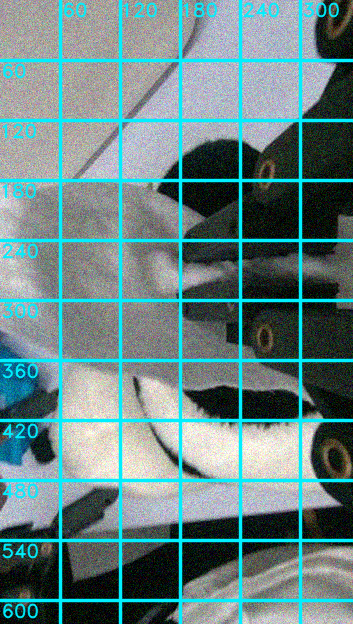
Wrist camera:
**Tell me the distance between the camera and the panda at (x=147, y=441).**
Roughly 0.176 meters

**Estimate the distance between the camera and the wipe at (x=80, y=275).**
Roughly 0.094 meters

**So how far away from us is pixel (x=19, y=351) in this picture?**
Roughly 0.453 meters

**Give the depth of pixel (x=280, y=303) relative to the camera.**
Roughly 0.077 meters

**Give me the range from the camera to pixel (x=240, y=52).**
Roughly 0.247 meters

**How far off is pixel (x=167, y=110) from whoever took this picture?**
Roughly 0.288 meters

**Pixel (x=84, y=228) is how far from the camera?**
Roughly 0.097 meters

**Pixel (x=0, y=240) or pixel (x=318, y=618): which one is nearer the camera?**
Pixel (x=0, y=240)

